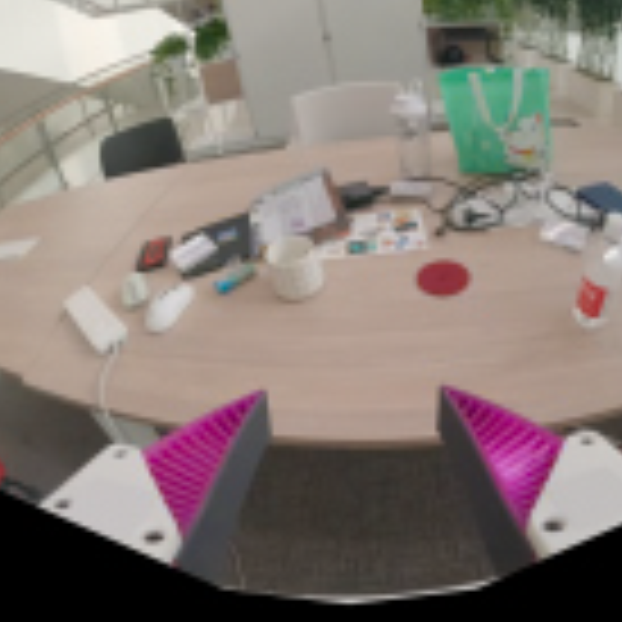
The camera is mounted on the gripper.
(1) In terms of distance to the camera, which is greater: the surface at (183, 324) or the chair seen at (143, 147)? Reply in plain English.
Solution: Ranking the surface at (183, 324) and the chair seen at (143, 147) by depth, the farther comes out as the chair seen at (143, 147).
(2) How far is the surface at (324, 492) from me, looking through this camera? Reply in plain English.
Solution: The range from the camera to the surface at (324, 492) is 134.3 centimetres.
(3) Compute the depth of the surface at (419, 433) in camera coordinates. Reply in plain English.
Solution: The image puts the surface at (419, 433) at a depth of 44.3 centimetres.
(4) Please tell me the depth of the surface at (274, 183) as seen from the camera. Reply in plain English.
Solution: The surface at (274, 183) has a depth from the camera of 102.0 centimetres.
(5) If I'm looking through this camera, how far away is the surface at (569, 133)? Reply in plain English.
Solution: The camera is separated from the surface at (569, 133) by 94.9 centimetres.
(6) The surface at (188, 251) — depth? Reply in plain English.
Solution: The distance between the lens and the surface at (188, 251) is 78.7 centimetres.
